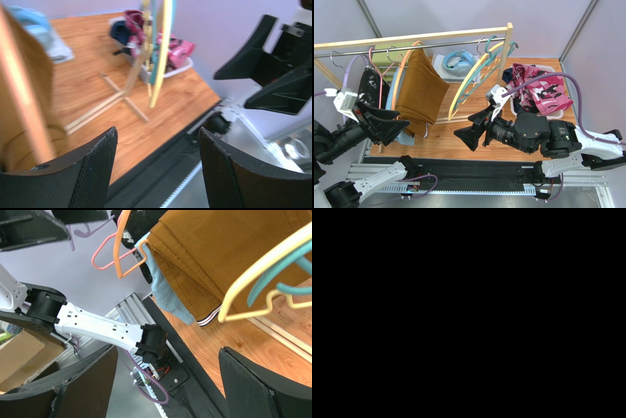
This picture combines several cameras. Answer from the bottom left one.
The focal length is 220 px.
how far left or right do the fingers have to go to be in line with the mustard trousers at column 228, row 249
a) left by 0.101 meters b) right by 0.101 meters
Answer: b
Along the tool's pointing axis, how far past the tip is the mustard trousers at column 228, row 249?
a) 0.244 meters b) 0.531 meters c) 1.155 meters
Answer: a
